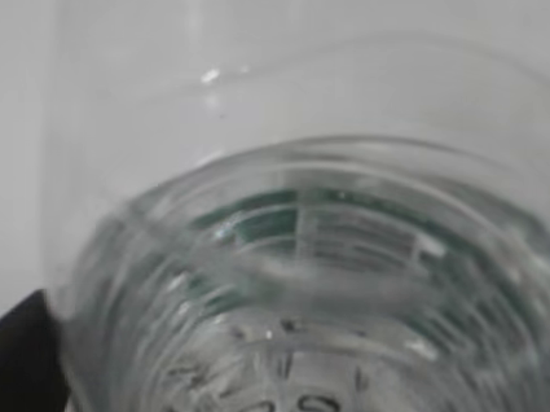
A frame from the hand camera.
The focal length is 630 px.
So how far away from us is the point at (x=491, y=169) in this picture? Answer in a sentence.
I'd say 22.9 centimeters.

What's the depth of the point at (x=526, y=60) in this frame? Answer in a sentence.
I'd say 28.5 centimeters.

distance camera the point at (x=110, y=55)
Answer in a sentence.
I'd estimate 29.0 centimeters.

